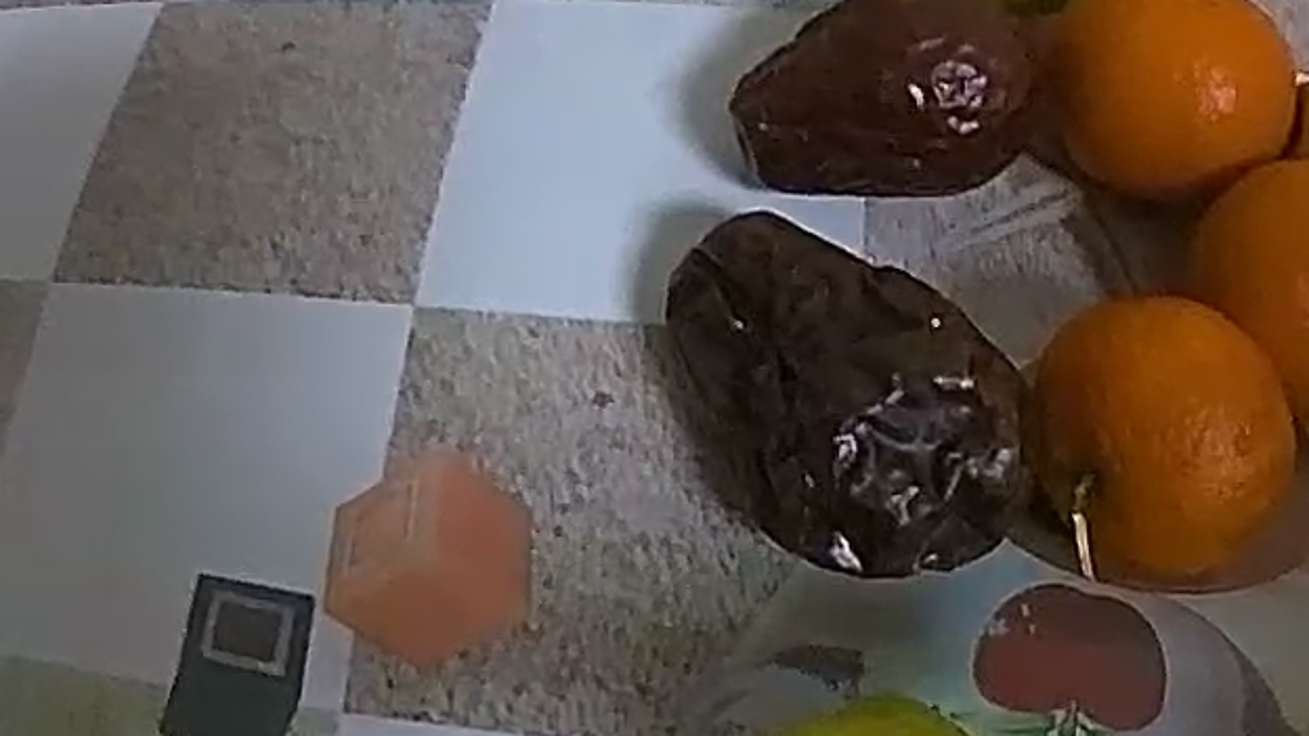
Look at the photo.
To move the small orange at (1303, 252) toward the middle of the image, do I slide it right or left?
Left.
A crop window is centered on the small orange at (1303, 252). To re-center it on the dark wrinkled date at (850, 403), which way should it slide, right or left?
Left.
